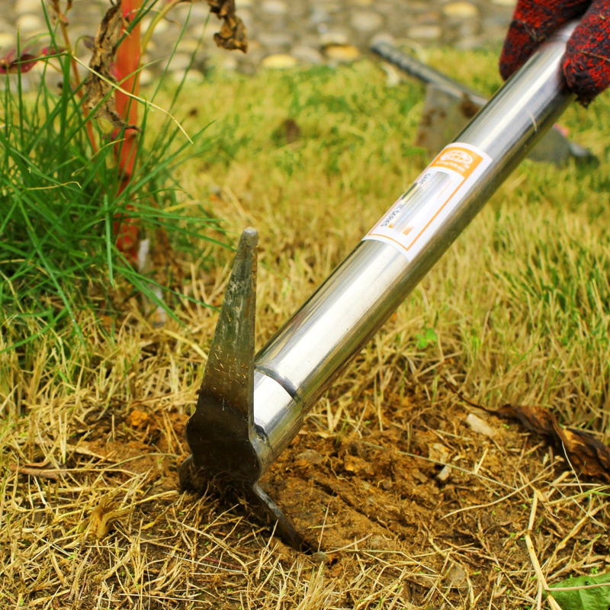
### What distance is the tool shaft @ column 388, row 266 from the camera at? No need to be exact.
22 inches

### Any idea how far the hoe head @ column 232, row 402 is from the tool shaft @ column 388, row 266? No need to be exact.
5 inches

